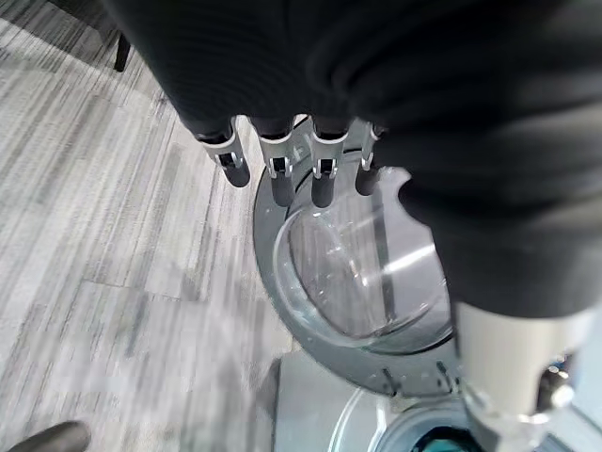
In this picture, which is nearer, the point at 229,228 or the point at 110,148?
the point at 110,148

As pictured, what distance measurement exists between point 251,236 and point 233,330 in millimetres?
273

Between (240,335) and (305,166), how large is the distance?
459 millimetres

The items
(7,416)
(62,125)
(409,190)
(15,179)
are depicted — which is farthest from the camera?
(62,125)

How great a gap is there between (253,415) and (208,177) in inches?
24.22

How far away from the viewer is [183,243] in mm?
702

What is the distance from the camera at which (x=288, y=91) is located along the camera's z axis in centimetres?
7.0

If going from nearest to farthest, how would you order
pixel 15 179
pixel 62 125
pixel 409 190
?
pixel 409 190, pixel 15 179, pixel 62 125

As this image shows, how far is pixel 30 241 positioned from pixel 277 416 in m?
0.596

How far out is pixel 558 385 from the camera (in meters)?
0.073

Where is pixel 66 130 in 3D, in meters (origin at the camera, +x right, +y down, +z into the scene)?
(-0.507, -0.241, 0.618)

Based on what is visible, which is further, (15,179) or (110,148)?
(110,148)

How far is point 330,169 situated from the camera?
0.518 ft

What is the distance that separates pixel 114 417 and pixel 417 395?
1.633ft

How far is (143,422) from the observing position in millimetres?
524

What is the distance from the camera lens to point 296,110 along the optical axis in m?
0.082

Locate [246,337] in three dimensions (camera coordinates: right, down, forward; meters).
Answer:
(-0.147, 0.230, 0.724)

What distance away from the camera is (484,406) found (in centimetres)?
7.7

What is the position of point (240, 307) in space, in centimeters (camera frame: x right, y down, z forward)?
(-16.8, 16.0, 74.2)

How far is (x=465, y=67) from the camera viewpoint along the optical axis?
42mm

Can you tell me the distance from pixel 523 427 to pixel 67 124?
84.6 cm

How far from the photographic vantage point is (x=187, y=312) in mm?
648

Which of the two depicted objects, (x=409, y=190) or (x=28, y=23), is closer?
(x=409, y=190)
